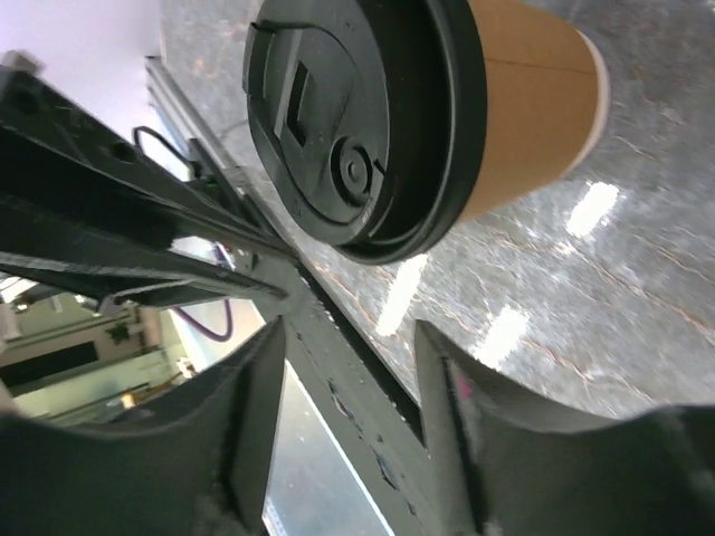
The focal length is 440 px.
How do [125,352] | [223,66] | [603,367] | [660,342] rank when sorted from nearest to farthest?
1. [660,342]
2. [603,367]
3. [223,66]
4. [125,352]

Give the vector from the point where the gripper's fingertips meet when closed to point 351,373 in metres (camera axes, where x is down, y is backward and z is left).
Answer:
(0.066, -0.213, 0.001)

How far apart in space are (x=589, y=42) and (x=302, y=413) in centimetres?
42.4

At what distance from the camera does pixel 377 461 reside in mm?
359

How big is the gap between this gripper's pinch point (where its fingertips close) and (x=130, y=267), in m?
0.091

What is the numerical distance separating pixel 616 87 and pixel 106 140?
0.623 feet

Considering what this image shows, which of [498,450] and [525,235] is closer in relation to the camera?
[498,450]

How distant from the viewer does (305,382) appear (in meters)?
0.440

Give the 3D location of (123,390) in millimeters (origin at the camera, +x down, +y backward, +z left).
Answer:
(1354, -4842, 2589)

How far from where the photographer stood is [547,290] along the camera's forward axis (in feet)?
0.632

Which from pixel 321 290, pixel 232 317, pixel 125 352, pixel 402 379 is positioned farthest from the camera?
pixel 125 352

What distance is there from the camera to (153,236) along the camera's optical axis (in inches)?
8.06

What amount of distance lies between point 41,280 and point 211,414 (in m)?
0.156

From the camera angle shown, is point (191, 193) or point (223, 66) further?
point (223, 66)

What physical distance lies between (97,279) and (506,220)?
7.33 inches

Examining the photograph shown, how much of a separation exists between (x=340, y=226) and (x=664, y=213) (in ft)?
0.371

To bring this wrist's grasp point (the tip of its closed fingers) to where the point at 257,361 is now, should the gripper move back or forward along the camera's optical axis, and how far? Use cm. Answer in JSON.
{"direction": "back", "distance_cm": 4.5}

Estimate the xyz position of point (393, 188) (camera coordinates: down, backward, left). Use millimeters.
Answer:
(-19, -104, -9)

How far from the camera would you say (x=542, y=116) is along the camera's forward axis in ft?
0.395

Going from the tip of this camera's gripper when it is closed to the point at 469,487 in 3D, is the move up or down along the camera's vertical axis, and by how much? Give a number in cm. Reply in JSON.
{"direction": "down", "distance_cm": 1.9}

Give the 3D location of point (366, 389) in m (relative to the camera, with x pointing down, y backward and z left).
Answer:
(0.096, -0.348, -0.009)

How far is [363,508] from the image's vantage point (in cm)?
40.3

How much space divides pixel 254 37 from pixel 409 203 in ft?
0.230

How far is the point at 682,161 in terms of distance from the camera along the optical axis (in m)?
0.140

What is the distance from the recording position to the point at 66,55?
59.6 centimetres

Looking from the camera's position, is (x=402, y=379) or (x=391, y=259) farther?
(x=402, y=379)

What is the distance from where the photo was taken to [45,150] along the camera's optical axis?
0.157m
